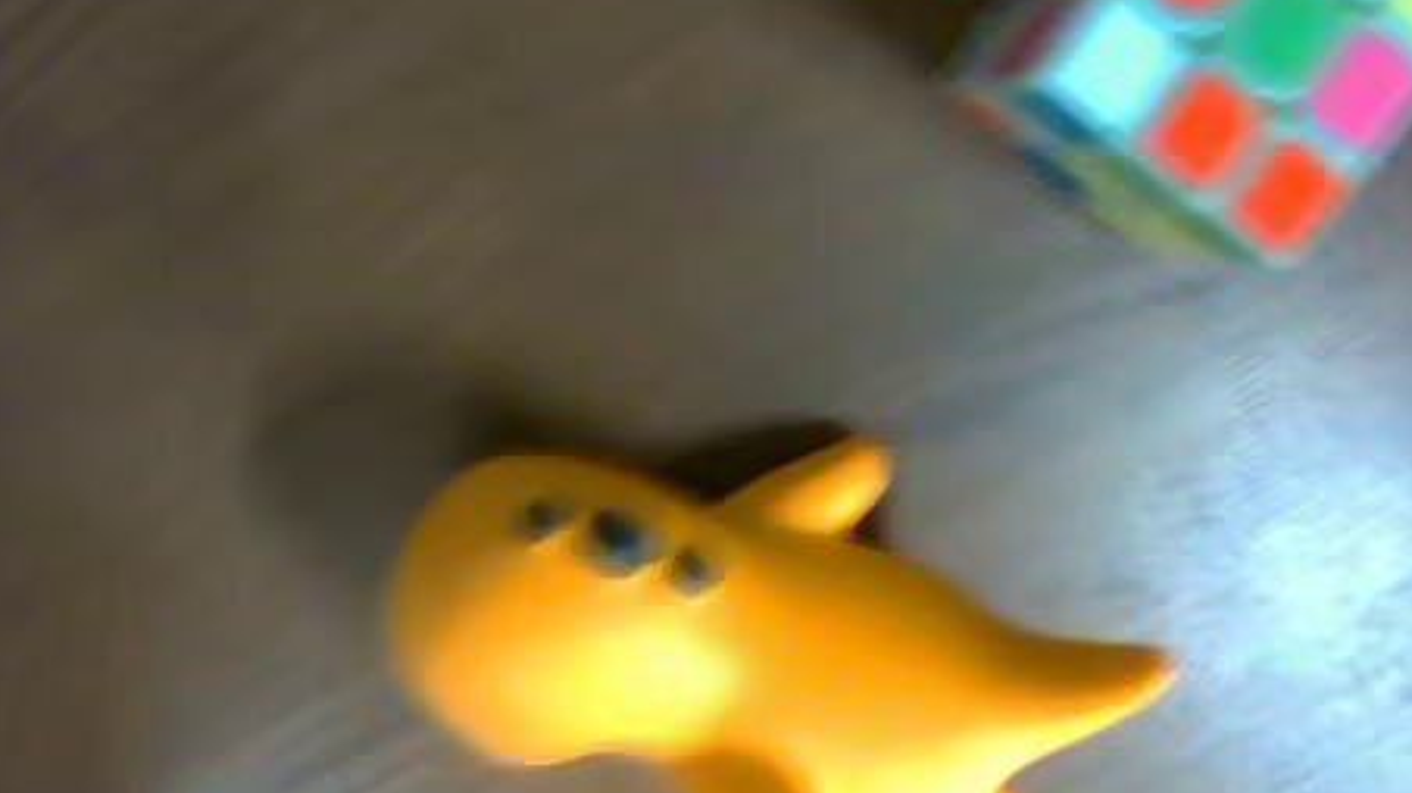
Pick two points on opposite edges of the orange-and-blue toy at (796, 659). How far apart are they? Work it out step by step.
True size: about 12.5 cm
Edges: (459, 478), (1014, 777)
Size in pixels = sqrt((1014 - 459)^2 + (777 - 478)^2) = 630 px
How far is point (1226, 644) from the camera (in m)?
0.266
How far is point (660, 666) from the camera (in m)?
0.182
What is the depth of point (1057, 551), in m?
0.253
